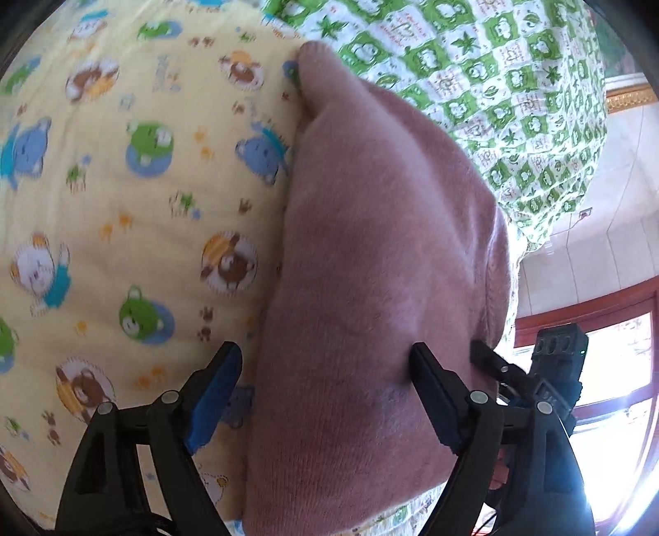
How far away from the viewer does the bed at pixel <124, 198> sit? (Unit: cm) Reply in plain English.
I'd estimate 8.2 cm.

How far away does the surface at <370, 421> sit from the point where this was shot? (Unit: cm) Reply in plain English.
The depth is 9.8 cm.

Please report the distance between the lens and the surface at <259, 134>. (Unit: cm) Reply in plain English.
It's roughly 12.9 cm from the lens.

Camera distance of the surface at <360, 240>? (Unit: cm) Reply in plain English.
It's 11.1 cm away.

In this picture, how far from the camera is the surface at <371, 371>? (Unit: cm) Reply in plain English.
Estimated at 10.2 cm.

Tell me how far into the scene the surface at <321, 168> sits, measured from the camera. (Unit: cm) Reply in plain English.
12.1 cm or so.

